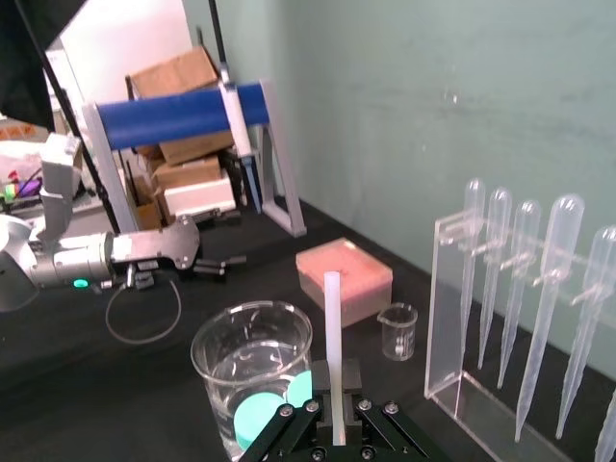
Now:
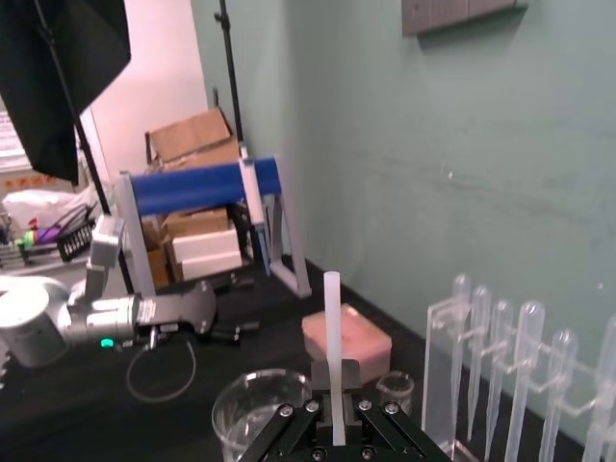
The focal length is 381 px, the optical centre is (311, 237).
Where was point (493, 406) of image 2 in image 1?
[510, 329]
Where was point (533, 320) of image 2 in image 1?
[570, 218]
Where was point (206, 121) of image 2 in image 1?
[190, 61]
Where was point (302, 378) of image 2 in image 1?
[291, 309]
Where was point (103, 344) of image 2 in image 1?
[76, 284]
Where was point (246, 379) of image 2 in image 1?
[230, 313]
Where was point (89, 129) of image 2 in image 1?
[67, 77]
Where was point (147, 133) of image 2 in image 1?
[128, 77]
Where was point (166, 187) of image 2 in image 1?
[139, 116]
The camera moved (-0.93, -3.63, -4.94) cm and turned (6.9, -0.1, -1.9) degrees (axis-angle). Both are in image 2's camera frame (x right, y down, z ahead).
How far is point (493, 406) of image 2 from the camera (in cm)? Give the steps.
Same point in image 1: (510, 329)
Lens distortion: small
Without the rotation = (510, 329) rotated by (-6.9, 0.1, 1.9) degrees = (515, 386)
Shift in x = 515 − 493 = 22 px
Pixels from centre = 515 − 311 = 204 px
Depth = (focal length × move right − pixels from centre × move ahead) ÷ shift = (381 × (-0.93) − 204 × (-4.94)) ÷ 22 = (-354.33 − (-1007.76)) ÷ 22 = 653.43 ÷ 22 = 29.7 cm
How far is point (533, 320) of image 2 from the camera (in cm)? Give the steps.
Same point in image 1: (570, 218)
Lens distortion: small
Without the rotation = (570, 218) rotated by (-6.9, 0.1, 1.9) degrees = (571, 273)
Shift in y = 273 − 320 = -47 px
Pixels from centre = 273 − 237 = 36 px
Depth = (focal length × move down − pixels from centre × move ahead) ÷ shift = (381 × (-3.63) − 36 × (-4.94)) ÷ (-47) = (-1383.03 − (-177.84)) ÷ (-47) = -1205.19 ÷ (-47) = 25.6 cm
